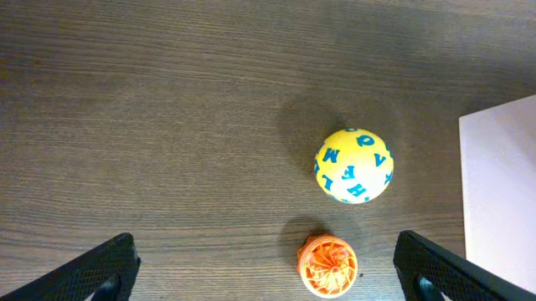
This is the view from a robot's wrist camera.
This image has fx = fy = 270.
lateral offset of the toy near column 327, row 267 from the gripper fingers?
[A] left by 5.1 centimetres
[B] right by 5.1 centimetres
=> [B]
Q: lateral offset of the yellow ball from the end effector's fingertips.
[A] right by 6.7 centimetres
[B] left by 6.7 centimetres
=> [A]
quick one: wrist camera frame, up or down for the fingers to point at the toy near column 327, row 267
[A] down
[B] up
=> [A]
